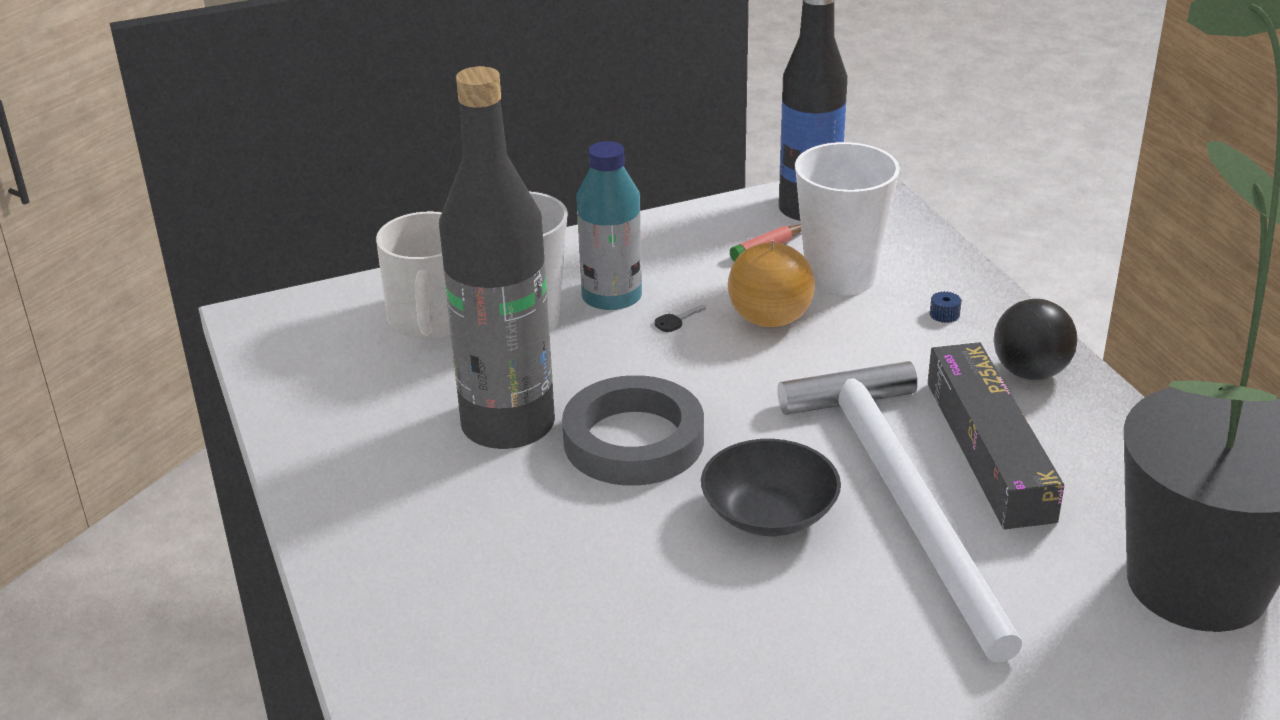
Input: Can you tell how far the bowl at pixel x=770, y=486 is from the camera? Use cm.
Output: 120 centimeters.
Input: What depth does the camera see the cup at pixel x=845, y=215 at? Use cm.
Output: 136 centimeters.
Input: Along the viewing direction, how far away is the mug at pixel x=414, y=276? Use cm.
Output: 134 centimeters.
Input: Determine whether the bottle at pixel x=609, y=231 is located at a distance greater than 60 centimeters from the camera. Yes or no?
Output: Yes.
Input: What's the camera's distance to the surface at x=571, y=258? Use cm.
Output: 148 centimeters.
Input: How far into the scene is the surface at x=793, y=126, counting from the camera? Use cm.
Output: 148 centimeters.
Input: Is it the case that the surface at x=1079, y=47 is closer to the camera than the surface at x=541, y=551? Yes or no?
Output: No.
